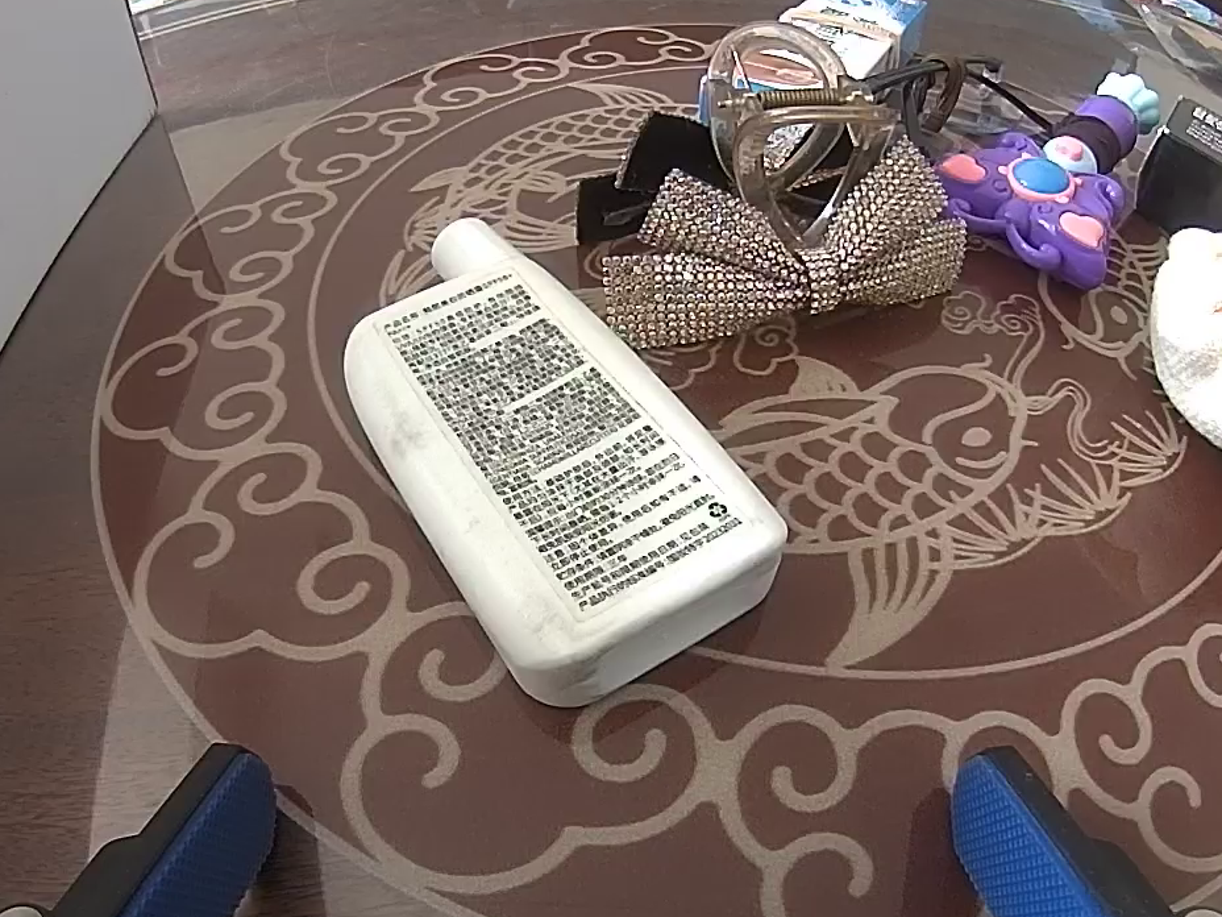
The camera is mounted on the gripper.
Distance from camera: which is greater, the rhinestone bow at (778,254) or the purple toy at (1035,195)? My answer is the purple toy.
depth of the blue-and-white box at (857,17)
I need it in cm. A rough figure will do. Roughly 24 centimetres from the viewpoint.
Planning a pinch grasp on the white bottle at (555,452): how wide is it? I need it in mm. Around 48 millimetres, I'd say.
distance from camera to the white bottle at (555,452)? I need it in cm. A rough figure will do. It's about 13 centimetres away.
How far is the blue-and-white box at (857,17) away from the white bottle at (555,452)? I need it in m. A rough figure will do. The distance is about 0.23 metres.
